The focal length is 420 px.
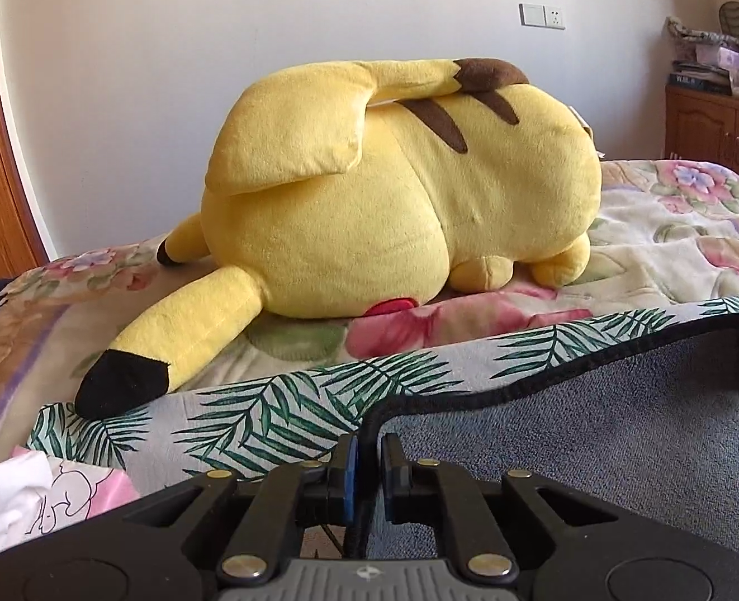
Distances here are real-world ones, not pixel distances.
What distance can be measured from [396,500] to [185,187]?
54.16 inches

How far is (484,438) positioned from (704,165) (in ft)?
2.782

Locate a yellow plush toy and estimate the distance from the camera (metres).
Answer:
(399, 195), 0.316 metres

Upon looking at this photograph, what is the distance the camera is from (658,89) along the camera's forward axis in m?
1.177

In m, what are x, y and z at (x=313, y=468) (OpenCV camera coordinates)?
(-0.014, 0.042, 0.098)

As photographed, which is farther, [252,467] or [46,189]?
[46,189]

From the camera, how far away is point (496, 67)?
0.327 m

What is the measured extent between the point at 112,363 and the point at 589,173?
1.369 ft

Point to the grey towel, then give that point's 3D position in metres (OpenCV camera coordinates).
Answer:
(618, 424), at (0.127, 0.060, 0.177)

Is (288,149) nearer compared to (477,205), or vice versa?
(288,149)

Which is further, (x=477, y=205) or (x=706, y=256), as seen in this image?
(x=706, y=256)

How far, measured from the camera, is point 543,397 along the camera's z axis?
19.6 cm

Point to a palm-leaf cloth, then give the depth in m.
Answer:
(275, 406), 0.237 m

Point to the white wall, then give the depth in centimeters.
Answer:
(143,71), 103.2 centimeters

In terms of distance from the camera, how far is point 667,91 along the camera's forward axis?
117.0 centimetres

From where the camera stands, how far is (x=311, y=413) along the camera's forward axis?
0.229m

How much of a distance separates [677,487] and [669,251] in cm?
36.5

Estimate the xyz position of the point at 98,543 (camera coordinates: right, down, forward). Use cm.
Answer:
(-4.9, 4.2, 5.3)

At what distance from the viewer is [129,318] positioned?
39.3 cm

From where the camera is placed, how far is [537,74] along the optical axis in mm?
1171

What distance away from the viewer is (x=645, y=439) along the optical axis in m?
0.167
